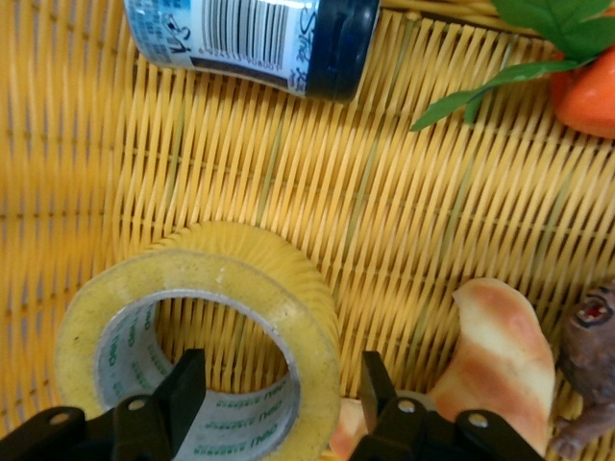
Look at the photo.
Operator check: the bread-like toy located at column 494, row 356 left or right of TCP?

I'm going with right.

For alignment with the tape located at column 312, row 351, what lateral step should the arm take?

Just about 12 millimeters to the right.

